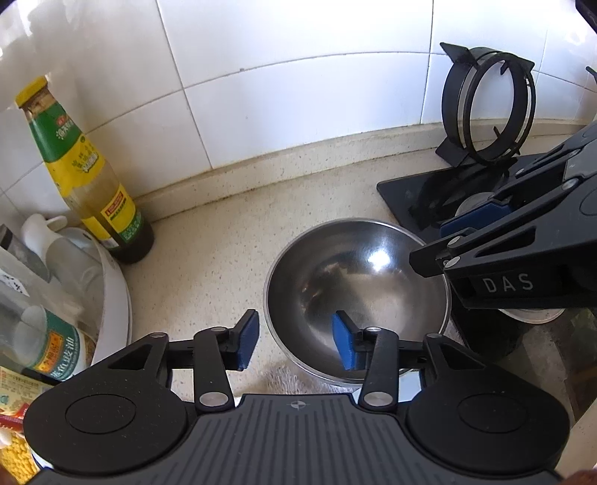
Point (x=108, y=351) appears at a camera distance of 21 cm.
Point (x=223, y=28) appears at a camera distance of 21 cm.
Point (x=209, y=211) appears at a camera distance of 36 cm.
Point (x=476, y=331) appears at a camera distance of 23 cm.
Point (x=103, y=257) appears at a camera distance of 26 cm.
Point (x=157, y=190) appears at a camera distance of 34 cm.
